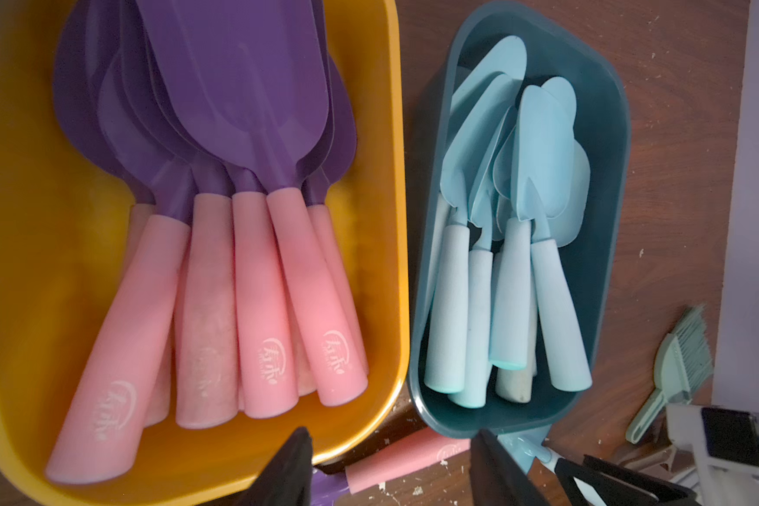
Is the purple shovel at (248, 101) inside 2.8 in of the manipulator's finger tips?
no
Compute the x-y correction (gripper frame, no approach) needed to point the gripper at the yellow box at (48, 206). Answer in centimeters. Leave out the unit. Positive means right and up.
(-15.0, 4.8)
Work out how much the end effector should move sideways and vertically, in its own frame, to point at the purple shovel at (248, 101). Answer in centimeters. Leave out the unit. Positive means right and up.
(-6.4, 8.6)
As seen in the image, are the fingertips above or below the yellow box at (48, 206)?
below
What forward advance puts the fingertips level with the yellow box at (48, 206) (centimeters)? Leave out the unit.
6.1
